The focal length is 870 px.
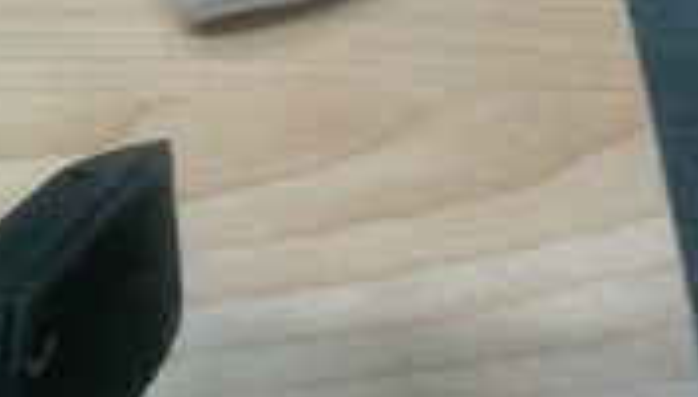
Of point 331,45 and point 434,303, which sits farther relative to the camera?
point 331,45

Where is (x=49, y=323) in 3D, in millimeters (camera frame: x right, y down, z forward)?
(-22, 9, 68)

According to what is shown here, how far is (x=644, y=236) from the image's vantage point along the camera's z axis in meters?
0.137

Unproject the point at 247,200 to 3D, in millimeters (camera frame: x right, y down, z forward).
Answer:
(-17, 0, 150)

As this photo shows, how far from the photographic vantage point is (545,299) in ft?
0.432

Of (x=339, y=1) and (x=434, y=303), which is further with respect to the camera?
(x=339, y=1)

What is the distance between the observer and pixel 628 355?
12.5cm

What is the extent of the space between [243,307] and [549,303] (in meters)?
0.047

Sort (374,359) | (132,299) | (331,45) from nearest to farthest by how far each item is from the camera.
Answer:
(132,299) → (374,359) → (331,45)

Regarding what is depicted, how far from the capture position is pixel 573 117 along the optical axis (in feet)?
0.507

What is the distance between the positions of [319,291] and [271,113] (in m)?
0.041

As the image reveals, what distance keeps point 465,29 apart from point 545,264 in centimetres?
5.7

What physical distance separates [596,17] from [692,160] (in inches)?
27.17

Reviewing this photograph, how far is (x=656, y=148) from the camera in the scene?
14.9 cm

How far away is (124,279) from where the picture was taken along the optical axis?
8.0cm

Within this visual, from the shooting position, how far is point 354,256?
0.462 feet

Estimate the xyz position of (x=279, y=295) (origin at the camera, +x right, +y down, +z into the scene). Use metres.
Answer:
(-0.010, 0.015, 0.138)

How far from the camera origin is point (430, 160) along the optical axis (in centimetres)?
15.1

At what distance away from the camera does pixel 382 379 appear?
0.417ft

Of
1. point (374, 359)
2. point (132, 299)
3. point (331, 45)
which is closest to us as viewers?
point (132, 299)

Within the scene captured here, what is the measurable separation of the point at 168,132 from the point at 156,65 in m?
0.020

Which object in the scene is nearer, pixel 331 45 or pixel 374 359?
pixel 374 359

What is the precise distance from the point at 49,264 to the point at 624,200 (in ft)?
0.332
